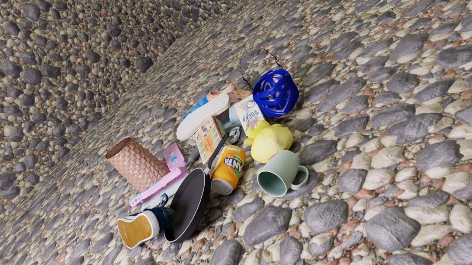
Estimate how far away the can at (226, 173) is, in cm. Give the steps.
Opposite edges: (237, 146), (219, 194)
Actual size ≈ 15.4 cm
Size in pixels = √((237 - 219)² + (194 - 146)²) = 51 px
Focal length ≈ 340 px
Distance = focal length × actual size / size in pixels = 340 × 15.4 / 51 = 102.7 cm
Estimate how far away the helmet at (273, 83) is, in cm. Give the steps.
Opposite edges: (254, 47), (289, 111)
Actual size ≈ 24.4 cm
Size in pixels = √((289 - 254)² + (111 - 47)²) = 73 px
Distance = focal length × actual size / size in pixels = 340 × 24.4 / 73 = 113.6 cm
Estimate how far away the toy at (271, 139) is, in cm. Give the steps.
Opposite edges: (251, 156), (290, 131)
Actual size ≈ 13.8 cm
Size in pixels = √((290 - 251)² + (156 - 131)²) = 46 px
Distance = focal length × actual size / size in pixels = 340 × 13.8 / 46 = 102.0 cm
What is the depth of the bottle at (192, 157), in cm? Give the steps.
Opposite edges: (198, 150), (185, 166)
Actual size ≈ 7.9 cm
Size in pixels = √((198 - 185)² + (166 - 150)²) = 21 px
Distance = focal length × actual size / size in pixels = 340 × 7.9 / 21 = 127.9 cm
